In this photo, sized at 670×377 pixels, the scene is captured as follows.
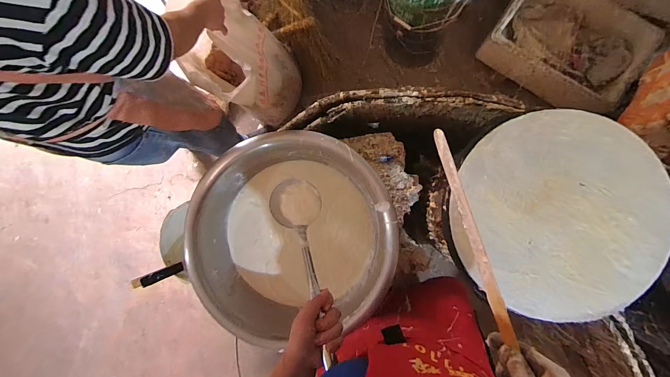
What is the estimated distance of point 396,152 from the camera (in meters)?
0.850

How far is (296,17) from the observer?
1228mm

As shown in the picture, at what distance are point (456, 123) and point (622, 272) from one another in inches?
21.90

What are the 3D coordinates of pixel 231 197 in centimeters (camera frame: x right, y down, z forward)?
(-28.2, 2.4, 82.8)

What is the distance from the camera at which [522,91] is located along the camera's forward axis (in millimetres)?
1275

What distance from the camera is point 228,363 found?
1461 mm

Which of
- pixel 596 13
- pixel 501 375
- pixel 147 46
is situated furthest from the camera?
pixel 596 13

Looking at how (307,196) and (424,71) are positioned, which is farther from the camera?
(424,71)

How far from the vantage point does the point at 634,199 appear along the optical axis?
1.823ft

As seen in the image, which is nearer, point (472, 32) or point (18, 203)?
point (472, 32)

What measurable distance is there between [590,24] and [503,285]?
1293 mm

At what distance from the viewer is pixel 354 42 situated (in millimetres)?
1439

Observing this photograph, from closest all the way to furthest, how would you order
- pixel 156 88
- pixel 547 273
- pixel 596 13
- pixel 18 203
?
pixel 547 273, pixel 156 88, pixel 596 13, pixel 18 203

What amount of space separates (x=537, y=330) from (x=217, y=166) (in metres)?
1.237

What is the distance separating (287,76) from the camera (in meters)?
1.097

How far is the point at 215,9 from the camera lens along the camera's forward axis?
768 mm

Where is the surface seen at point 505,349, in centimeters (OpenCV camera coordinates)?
(23.0, 21.7, 40.7)

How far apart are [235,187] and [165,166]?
92.1 centimetres

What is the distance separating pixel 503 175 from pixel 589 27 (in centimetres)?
116.4

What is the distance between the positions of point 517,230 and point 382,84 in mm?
1136

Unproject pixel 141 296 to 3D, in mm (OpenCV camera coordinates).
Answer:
(-1037, 579, 1617)

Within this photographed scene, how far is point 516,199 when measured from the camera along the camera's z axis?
563 millimetres

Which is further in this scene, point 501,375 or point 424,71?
point 424,71
